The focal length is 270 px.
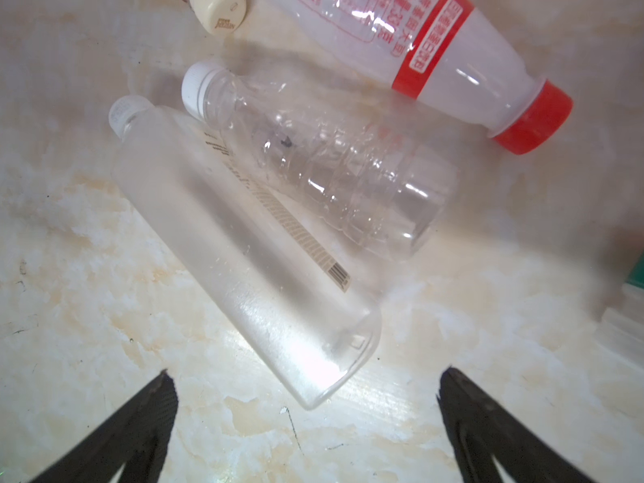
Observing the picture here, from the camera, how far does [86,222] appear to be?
230 mm

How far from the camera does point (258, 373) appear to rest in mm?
206

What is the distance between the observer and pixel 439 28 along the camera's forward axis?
118mm

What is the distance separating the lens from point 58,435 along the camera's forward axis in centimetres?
26.4

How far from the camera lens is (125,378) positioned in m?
0.236

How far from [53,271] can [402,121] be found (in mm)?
326

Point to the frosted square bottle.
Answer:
(243,250)

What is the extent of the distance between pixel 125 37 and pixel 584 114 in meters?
0.312

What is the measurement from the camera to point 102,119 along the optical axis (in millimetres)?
215

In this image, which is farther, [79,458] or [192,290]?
[192,290]

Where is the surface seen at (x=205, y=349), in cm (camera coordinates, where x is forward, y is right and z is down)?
(21.5, -9.3, 8.0)

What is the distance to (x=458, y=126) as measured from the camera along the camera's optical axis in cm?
16.1

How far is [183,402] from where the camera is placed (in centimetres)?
22.4

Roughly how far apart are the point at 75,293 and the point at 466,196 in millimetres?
329

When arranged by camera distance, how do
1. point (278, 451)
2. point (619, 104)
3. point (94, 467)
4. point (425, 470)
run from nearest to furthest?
point (94, 467)
point (619, 104)
point (425, 470)
point (278, 451)

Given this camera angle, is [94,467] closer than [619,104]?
Yes

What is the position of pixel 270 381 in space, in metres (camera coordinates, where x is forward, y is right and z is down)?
(0.205, -0.039, 0.096)

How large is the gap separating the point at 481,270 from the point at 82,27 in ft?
1.153
